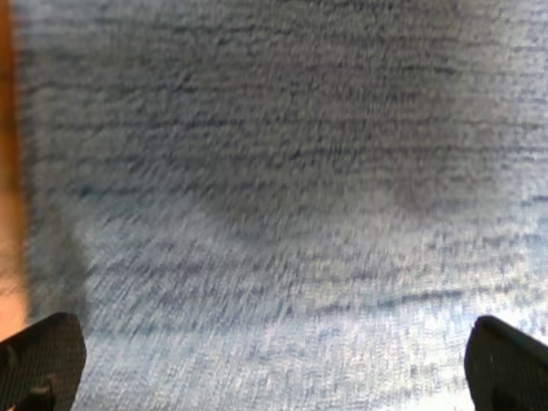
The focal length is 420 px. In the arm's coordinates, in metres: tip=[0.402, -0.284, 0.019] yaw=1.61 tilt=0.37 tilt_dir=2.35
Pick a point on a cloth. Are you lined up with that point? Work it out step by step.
Cloth: at (349, 138)
Going straight down, the gripper lands at: (243, 289)
Error right in the image ≈ 0.030 m
Error up in the image ≈ 0.042 m
Image right, in the arm's axes = (cos(yaw), sin(yaw)) = (cos(1.61), sin(1.61)) = (-0.039, 0.999)
Image up, in the arm's axes = (-sin(yaw), cos(yaw)) = (-0.999, -0.039)
Move = error right × image right + error up × image up = 0.030 × (-0.039, 0.999) + 0.042 × (-0.999, -0.039) = (-0.043, 0.028) m
New position = tip + move = (0.402, -0.284) + (-0.043, 0.028) = (0.359, -0.256) m
Distance to move = √((-0.043)² + 0.028²) = 0.051 m
Lined up (within 0.02 m)? 0.051 ≥ 0.02, so no
